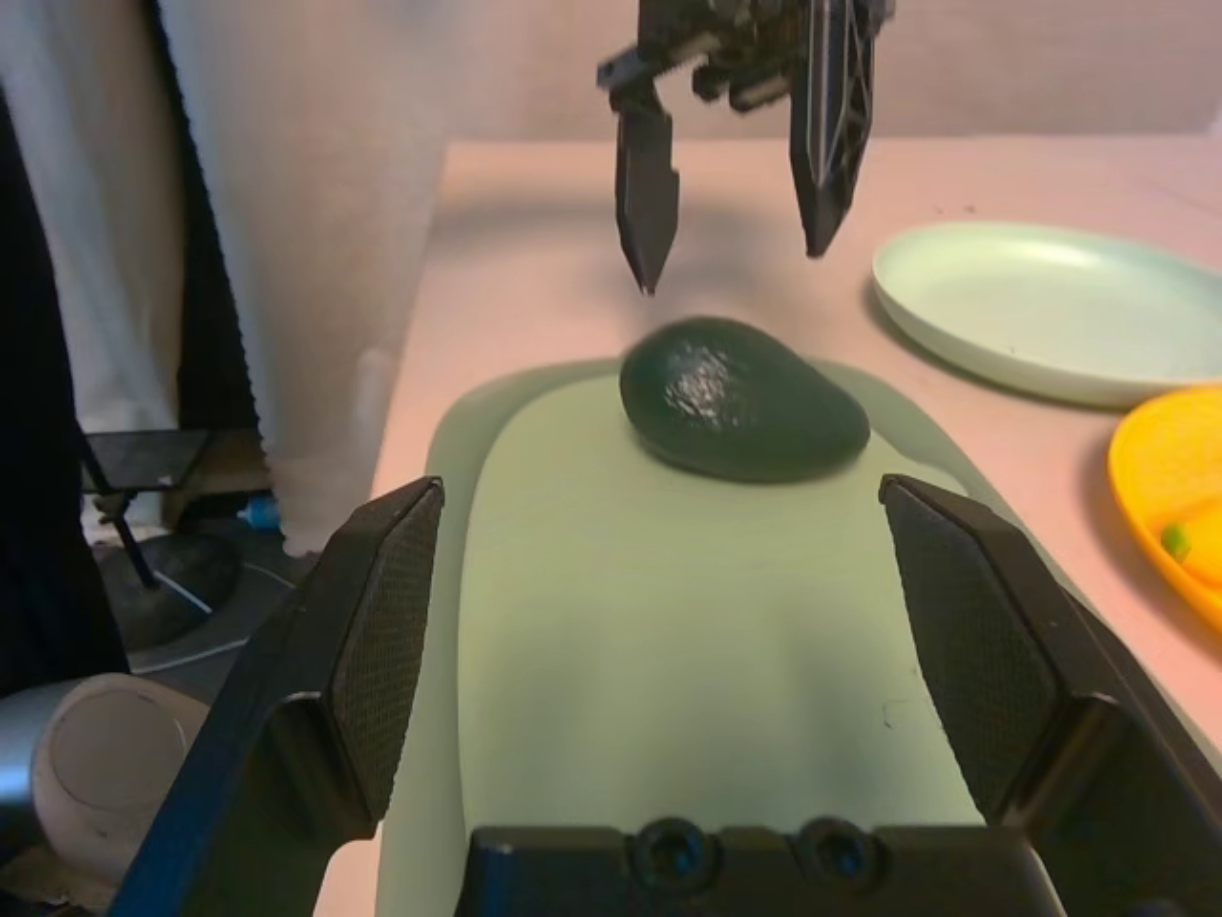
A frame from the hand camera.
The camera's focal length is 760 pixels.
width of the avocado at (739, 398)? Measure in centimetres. Somewhere near 5.8 centimetres.
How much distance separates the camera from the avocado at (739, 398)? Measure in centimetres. 27.1 centimetres from the camera.
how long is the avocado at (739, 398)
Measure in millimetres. 96 millimetres.
